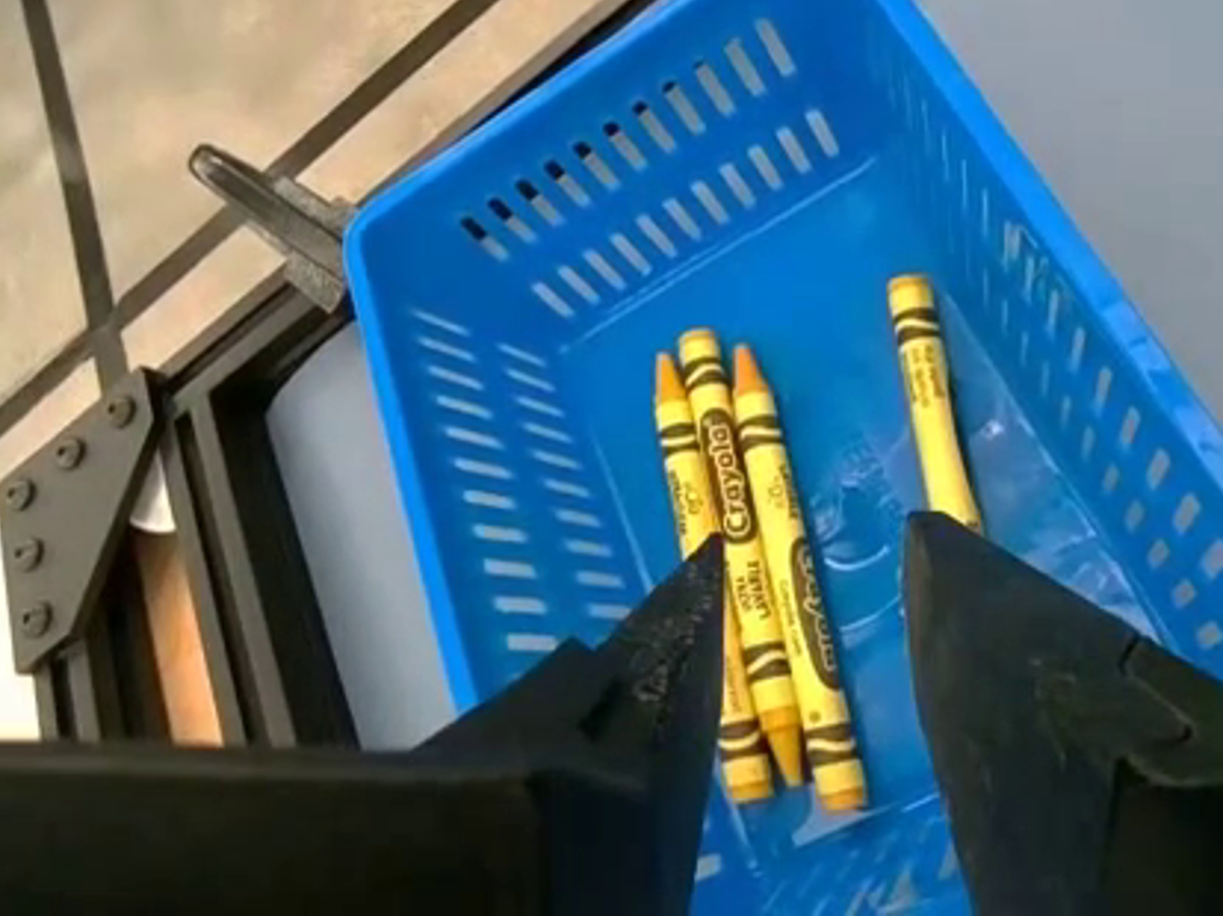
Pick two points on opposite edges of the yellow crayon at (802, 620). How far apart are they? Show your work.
Physical size: about 9.2 cm
Endpoints: (742, 345), (844, 810)
Size in the image = sqrt((844 - 742)^2 + (810 - 345)^2) = 476 px
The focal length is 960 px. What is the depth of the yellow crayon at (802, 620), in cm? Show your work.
Distance from the camera = focal length * physical size / size in the image = 960 * 9.2 / 476 = 18.6 cm
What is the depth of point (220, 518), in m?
0.24
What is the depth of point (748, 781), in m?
0.18
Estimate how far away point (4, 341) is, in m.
1.76
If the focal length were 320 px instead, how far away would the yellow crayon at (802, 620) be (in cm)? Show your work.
Distance from the camera = focal length * physical size / size in the image = 320 * 9.2 / 476 = 6.2 cm
